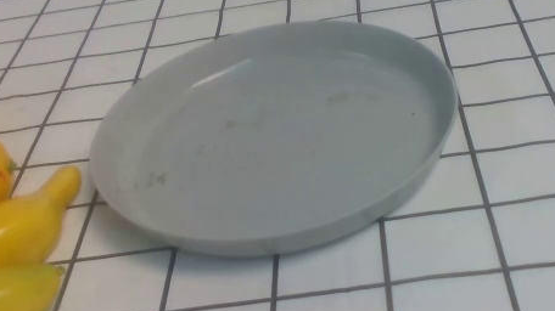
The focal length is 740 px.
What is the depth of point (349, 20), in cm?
49.6
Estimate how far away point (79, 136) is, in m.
0.431
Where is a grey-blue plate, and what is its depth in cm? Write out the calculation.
Location: (275, 133)
Endpoints: (94, 184), (456, 97)
Apparent span = √((456 − 94)² + (184 − 97)²) = 372 px
Physical span ≈ 18.7 cm
Distance = focal length × physical span / apparent span = 740 × 18.7 / 372 = 37.2 cm
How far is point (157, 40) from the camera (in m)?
0.510
